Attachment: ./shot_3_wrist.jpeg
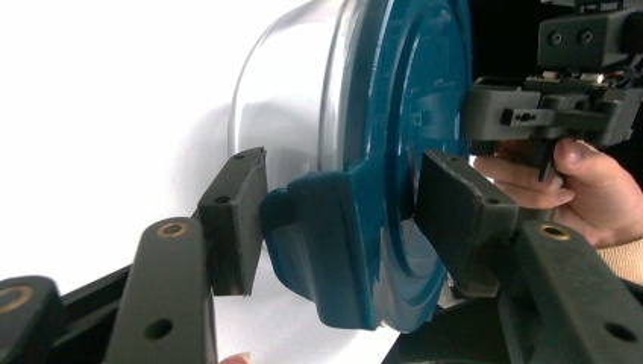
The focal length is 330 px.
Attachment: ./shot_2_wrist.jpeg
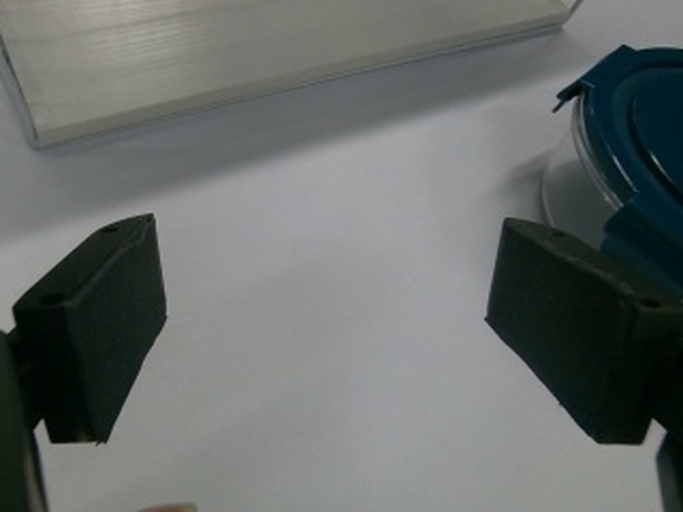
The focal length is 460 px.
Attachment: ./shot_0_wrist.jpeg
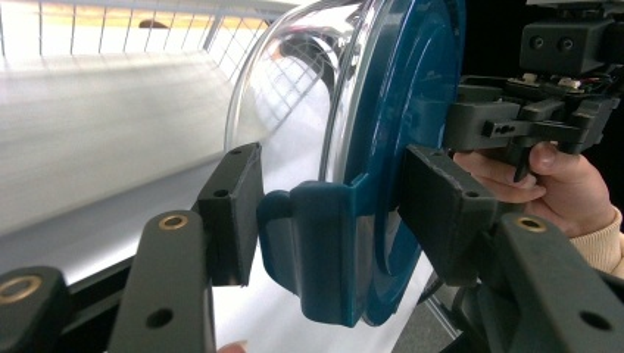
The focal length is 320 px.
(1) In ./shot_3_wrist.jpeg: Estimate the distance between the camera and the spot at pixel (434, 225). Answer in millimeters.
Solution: 102mm
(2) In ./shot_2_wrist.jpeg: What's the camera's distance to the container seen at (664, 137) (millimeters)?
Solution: 217mm
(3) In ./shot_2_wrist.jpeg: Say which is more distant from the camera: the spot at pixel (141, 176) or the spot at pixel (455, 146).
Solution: the spot at pixel (455, 146)
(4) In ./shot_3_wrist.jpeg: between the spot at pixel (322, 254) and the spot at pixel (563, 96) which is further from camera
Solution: the spot at pixel (563, 96)
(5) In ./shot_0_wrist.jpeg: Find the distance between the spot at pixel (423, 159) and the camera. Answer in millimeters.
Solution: 100mm
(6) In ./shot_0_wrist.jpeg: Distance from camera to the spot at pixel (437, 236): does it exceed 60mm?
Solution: yes
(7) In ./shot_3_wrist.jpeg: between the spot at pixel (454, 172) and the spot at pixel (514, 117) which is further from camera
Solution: the spot at pixel (514, 117)
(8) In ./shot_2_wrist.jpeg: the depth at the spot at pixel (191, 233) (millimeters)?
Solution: 214mm
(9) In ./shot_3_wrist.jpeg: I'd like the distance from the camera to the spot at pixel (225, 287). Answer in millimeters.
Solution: 83mm
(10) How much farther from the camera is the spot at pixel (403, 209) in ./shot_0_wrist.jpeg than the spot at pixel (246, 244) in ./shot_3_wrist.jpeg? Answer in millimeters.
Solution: 32mm
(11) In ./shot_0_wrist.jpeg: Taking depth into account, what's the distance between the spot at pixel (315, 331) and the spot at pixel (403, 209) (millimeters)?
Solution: 257mm
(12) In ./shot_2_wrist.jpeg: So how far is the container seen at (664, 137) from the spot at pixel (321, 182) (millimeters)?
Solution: 157mm
